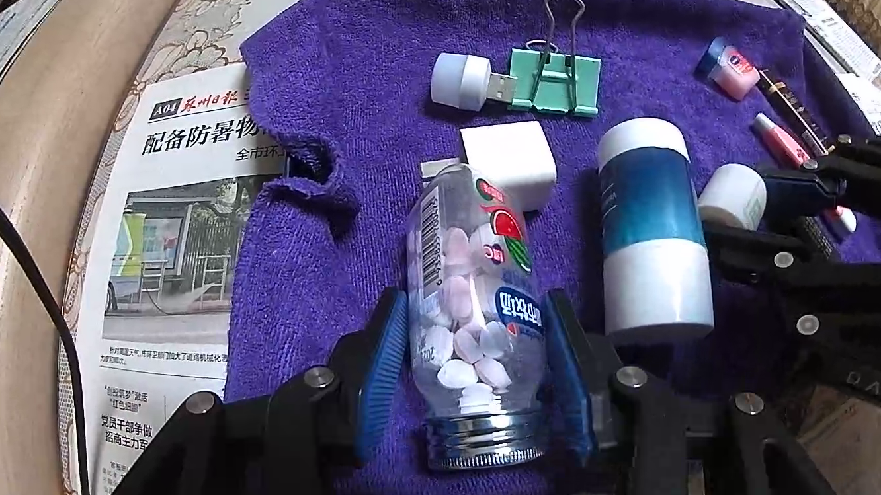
If this were one lens of a stereo pair, which would show the larger disparity between left and right images: the green binder clip seen at (x=555, y=82) or the bottle seen at (x=478, y=347)?
A. the green binder clip
B. the bottle
B
If this photo were cropped to just its left half, would most of the pink pen seen at (x=776, y=139) survive the crop?
A. no
B. yes
A
To slide the bottle seen at (x=478, y=347) toward the pink pen seen at (x=776, y=139), which way should I push it, right or left, from the camera's view?
A. right
B. left
A
